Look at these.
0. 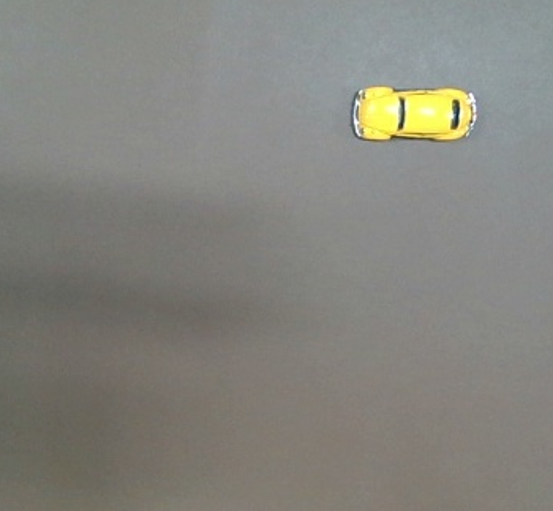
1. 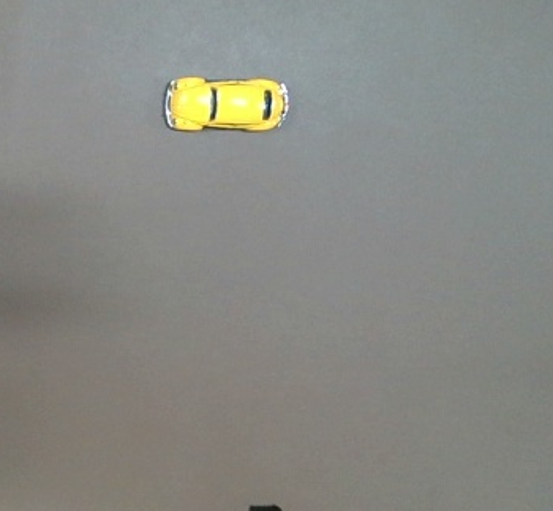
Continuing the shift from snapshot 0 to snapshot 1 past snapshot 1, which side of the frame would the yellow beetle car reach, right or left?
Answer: Left.
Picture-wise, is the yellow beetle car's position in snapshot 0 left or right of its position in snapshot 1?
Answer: Right.
